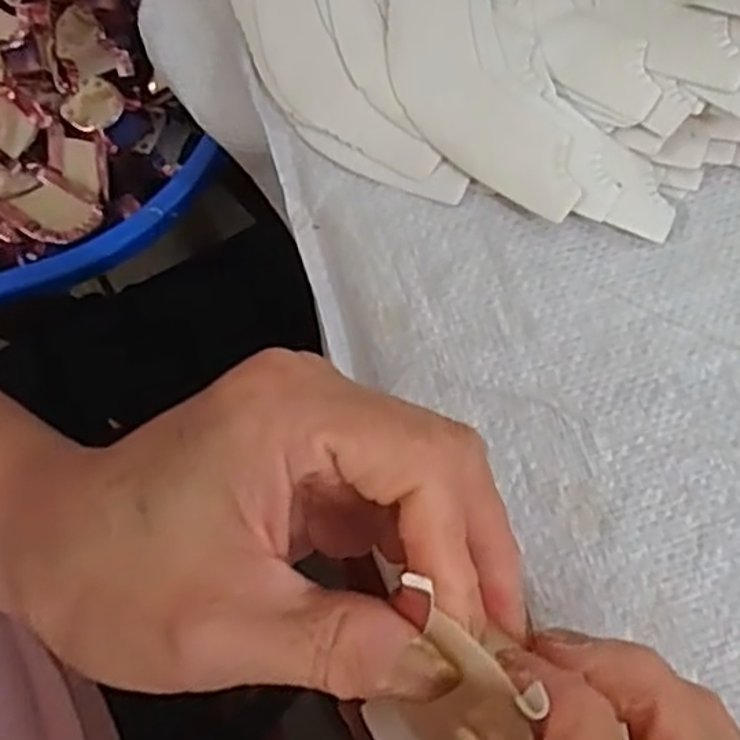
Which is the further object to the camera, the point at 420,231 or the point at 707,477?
the point at 420,231

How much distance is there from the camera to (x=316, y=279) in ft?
0.921

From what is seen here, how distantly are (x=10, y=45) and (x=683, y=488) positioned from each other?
393 millimetres

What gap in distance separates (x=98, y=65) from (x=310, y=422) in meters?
0.352

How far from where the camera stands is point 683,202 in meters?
0.263

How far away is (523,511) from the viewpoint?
254 mm

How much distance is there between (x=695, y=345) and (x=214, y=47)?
22.6 centimetres

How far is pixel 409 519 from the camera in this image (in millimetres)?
181

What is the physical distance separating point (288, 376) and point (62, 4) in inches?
14.33

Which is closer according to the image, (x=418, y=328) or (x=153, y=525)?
(x=153, y=525)

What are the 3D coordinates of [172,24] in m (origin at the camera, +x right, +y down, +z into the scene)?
(-0.084, -0.148, 0.330)

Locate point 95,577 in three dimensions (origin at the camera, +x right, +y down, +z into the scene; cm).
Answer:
(-5.5, 4.0, 18.7)

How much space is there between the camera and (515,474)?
256 mm

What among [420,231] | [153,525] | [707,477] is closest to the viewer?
[153,525]

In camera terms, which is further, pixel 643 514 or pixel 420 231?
pixel 420 231

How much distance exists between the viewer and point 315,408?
7.10 inches

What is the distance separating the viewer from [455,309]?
266mm

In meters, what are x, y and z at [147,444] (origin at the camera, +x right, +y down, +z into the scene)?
(-0.048, 0.014, 0.192)

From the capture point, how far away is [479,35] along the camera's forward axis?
0.845 feet

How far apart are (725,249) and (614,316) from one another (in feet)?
0.154

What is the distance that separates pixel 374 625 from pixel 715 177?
187mm

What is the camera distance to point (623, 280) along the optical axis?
0.261 m

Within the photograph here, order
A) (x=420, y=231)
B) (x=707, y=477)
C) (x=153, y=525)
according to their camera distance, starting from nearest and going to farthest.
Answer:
(x=153, y=525)
(x=707, y=477)
(x=420, y=231)
